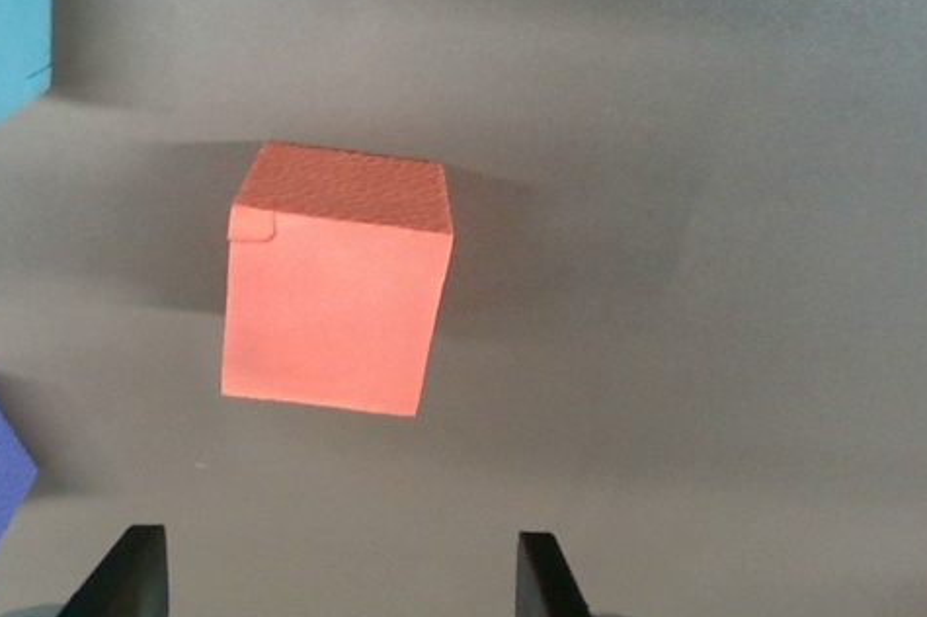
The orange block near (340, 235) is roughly 5.8 cm across.
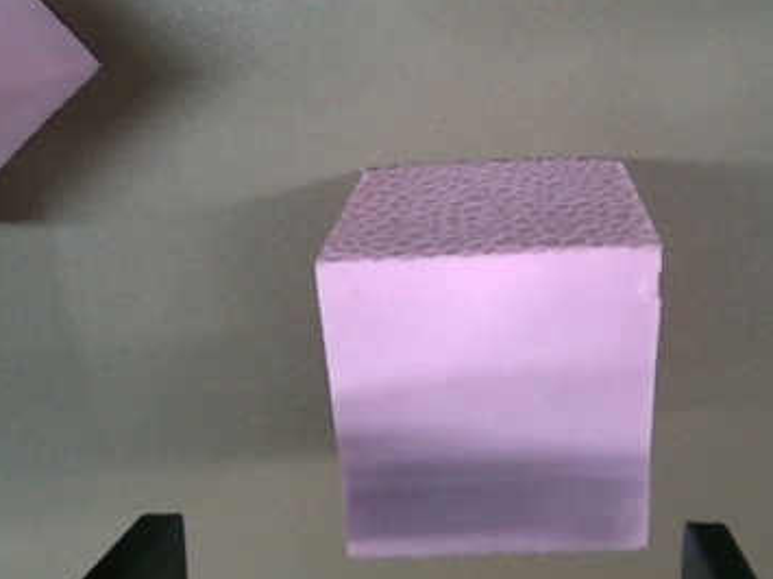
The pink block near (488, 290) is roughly 5.9 cm across.
